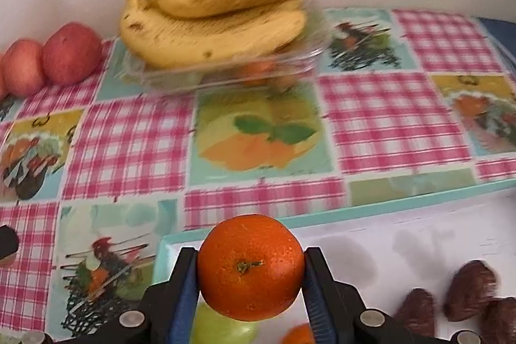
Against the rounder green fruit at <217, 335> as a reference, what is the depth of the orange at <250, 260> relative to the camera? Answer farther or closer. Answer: closer
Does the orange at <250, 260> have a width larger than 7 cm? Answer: no
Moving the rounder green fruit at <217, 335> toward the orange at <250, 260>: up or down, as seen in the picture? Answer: up
